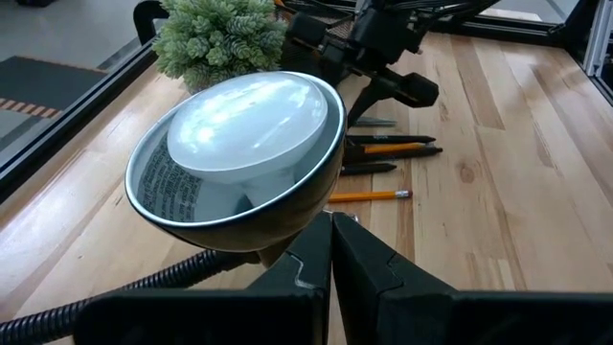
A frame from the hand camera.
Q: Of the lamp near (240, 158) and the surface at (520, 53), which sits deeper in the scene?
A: The surface at (520, 53).
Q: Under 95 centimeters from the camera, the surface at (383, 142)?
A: Yes.
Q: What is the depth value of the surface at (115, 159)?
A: 35.5 centimeters.
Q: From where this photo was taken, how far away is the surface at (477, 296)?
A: 3.5 centimeters.
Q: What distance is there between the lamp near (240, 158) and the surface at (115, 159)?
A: 27.8 centimeters.
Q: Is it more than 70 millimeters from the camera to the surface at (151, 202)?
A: Yes.
